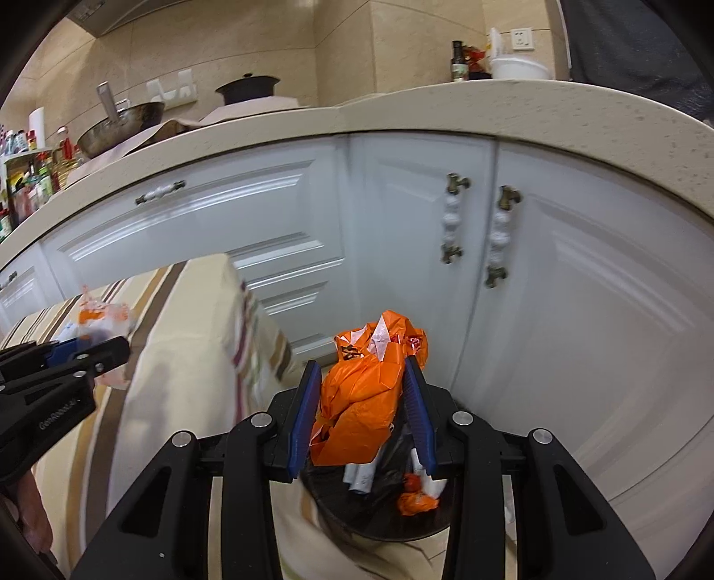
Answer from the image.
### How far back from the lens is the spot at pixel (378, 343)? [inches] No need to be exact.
Estimated at 5in.

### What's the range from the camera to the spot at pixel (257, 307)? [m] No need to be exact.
The camera is 0.45m from the spot at pixel (257, 307).

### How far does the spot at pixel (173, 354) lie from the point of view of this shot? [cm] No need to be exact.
Looks like 22cm.

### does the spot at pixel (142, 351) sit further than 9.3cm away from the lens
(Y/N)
Y.

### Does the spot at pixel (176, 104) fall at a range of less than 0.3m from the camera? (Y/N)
N.

